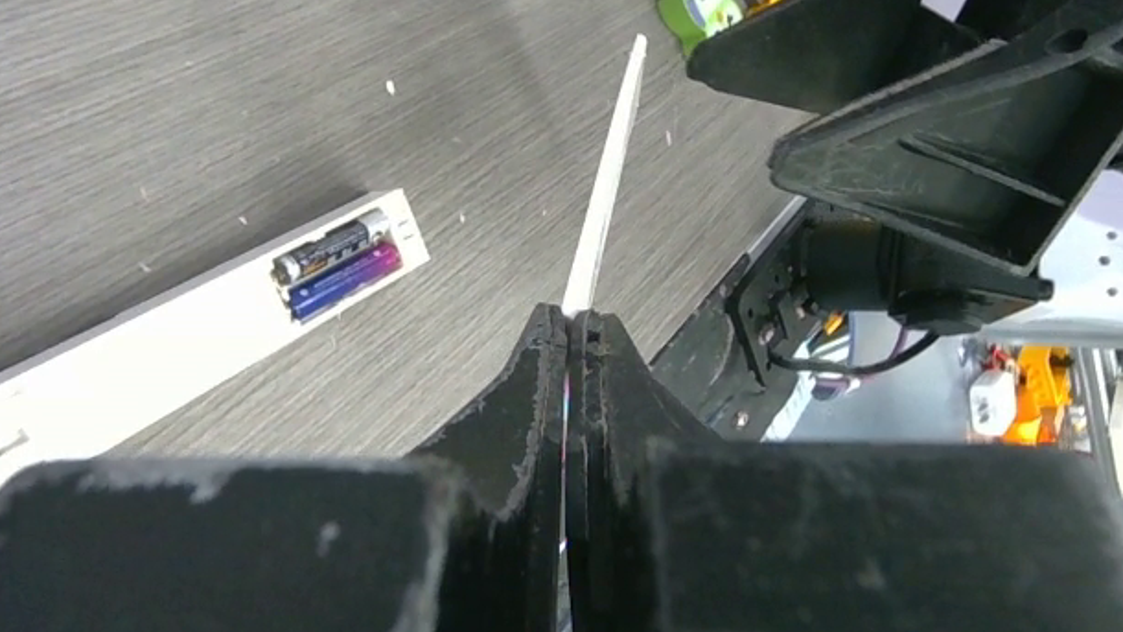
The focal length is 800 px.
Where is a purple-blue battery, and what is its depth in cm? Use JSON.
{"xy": [326, 290], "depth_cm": 26.8}
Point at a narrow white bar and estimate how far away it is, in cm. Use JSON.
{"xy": [56, 409], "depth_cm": 20.6}
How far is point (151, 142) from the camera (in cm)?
24.9
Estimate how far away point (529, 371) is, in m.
0.10
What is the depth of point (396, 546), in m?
0.03
